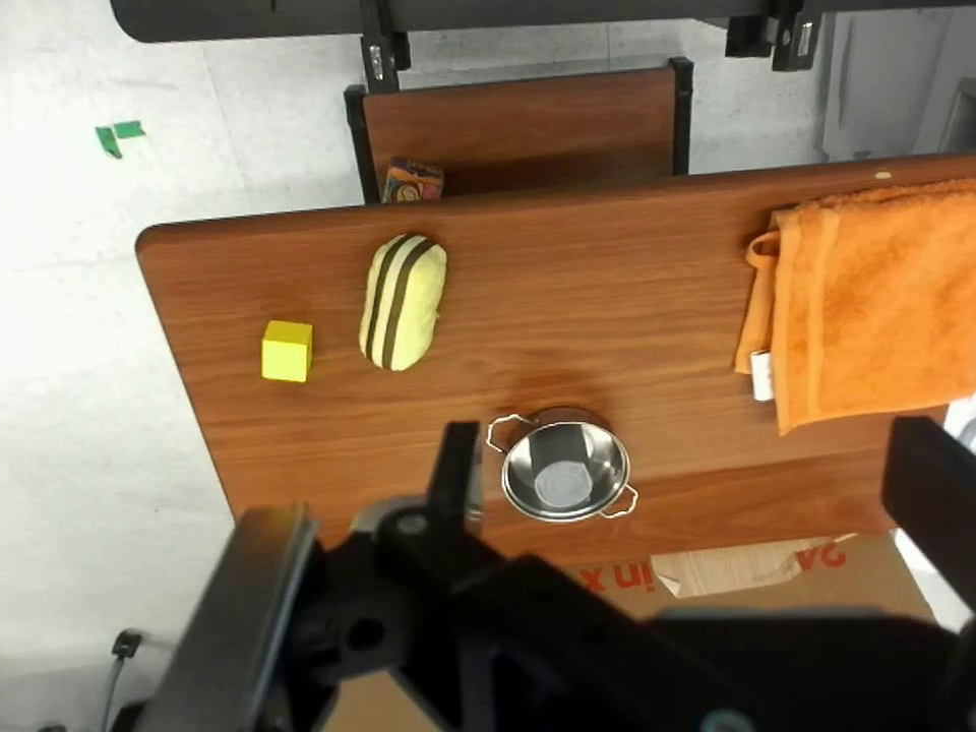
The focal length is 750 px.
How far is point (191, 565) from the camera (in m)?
1.620
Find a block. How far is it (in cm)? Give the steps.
Position in the image: (289, 337)
Endpoints: (284, 380), (289, 322)
Apparent size = sqrt((289 - 284)^2 + (380 - 322)^2) = 58 px
Physical size ≈ 4.1 cm
Distance = focal length * physical size / apparent size = 750 * 4.1 / 58 = 53.0 cm
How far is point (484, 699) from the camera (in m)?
0.099
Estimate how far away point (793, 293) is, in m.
0.514
